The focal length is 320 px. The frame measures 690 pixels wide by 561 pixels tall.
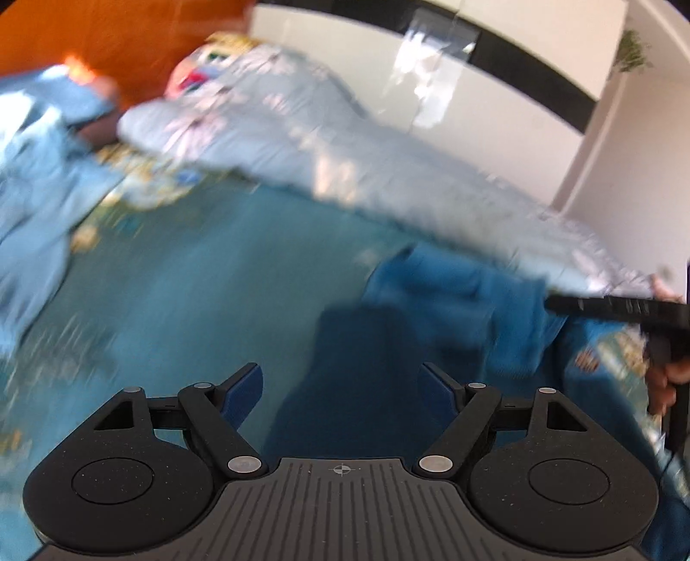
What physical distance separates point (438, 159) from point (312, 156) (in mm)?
697

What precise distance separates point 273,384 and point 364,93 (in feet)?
5.637

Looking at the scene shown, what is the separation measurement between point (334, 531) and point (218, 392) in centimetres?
6.8

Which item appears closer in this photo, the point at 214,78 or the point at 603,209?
the point at 214,78

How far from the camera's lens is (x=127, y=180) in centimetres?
39.9

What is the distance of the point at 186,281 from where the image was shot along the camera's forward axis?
0.917ft

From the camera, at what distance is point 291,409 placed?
21.2 centimetres

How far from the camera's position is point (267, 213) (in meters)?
0.434

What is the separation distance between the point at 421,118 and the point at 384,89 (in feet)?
0.865

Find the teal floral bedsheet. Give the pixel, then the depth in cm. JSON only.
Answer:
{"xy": [194, 311], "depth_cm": 25.4}

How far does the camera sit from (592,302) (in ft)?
0.714

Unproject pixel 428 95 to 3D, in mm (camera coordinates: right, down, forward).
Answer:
(467, -1088, 1462)

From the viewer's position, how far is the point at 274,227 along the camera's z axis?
16.13 inches

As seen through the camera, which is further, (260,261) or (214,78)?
(214,78)

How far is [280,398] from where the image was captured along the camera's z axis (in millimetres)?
218

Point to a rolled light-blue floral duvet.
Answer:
[345, 143]

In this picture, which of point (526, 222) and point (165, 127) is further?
point (526, 222)

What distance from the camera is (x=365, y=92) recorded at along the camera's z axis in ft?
4.879

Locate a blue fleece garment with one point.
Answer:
(466, 311)

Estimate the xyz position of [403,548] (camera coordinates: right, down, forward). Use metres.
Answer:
(0.010, 0.040, 0.039)
